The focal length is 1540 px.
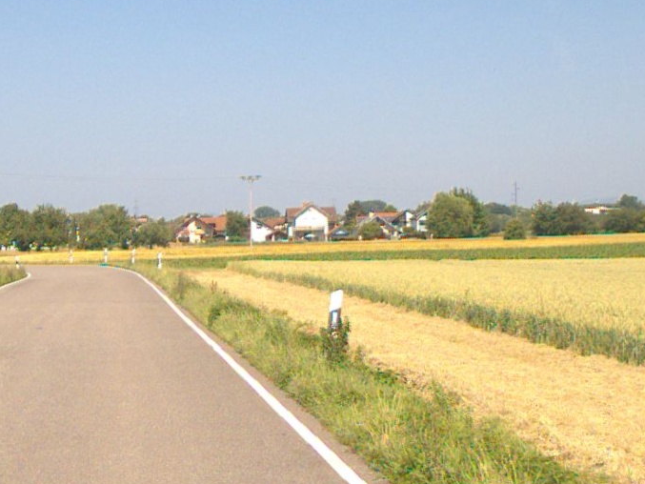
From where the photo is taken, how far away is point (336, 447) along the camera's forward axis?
1172 cm

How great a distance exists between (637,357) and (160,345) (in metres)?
7.84

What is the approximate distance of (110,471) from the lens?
1021cm

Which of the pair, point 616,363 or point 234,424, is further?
point 616,363

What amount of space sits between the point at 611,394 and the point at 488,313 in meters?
15.0

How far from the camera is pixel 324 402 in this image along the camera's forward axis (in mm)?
14012

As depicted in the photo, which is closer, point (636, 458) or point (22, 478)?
point (22, 478)

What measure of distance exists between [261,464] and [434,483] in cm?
164

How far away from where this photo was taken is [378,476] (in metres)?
10.3

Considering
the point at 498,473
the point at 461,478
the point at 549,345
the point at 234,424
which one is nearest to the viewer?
the point at 498,473

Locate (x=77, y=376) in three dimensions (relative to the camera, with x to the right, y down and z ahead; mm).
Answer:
(-2760, 1453, 17215)

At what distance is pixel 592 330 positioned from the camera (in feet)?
89.2

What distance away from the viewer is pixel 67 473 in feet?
33.2

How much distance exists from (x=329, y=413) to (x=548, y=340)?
16.6 m

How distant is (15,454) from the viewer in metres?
10.8

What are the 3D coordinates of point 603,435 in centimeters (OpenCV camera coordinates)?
(263, 175, 1489)

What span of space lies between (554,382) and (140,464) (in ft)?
37.4

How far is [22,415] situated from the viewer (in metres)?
13.3

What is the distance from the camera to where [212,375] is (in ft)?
57.7

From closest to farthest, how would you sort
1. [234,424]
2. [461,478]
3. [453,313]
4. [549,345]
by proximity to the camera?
[461,478] < [234,424] < [549,345] < [453,313]

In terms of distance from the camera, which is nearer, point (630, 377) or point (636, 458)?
point (636, 458)

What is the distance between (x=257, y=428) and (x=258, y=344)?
7384 mm

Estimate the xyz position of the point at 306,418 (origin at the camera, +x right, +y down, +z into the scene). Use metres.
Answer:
(-0.15, 1.47, 13.51)
